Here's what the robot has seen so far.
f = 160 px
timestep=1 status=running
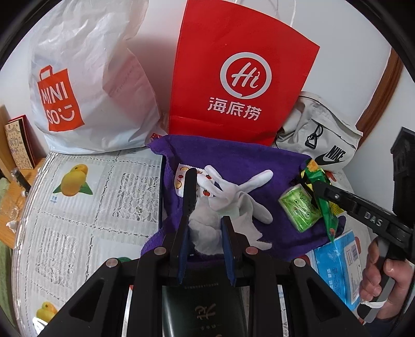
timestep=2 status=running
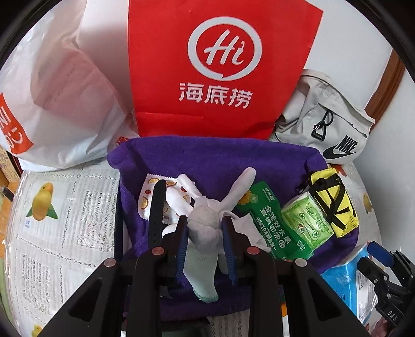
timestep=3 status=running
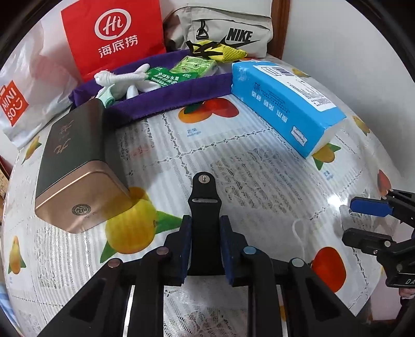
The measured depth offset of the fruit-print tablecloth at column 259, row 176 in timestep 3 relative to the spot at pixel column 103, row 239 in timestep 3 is 34 millimeters.
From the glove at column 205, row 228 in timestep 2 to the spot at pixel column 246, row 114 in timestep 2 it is 175 millimeters.
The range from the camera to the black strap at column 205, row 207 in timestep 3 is 129 millimeters.
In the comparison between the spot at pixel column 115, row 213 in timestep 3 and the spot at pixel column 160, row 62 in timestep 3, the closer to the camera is the spot at pixel column 115, row 213 in timestep 3.
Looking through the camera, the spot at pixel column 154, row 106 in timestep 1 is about 252 millimeters away.
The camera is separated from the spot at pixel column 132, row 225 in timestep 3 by 125 millimeters.
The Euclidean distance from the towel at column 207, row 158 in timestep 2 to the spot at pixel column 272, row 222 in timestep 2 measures 122 millimeters.
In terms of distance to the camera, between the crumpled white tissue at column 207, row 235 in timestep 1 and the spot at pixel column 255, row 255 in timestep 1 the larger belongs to the crumpled white tissue at column 207, row 235 in timestep 1.
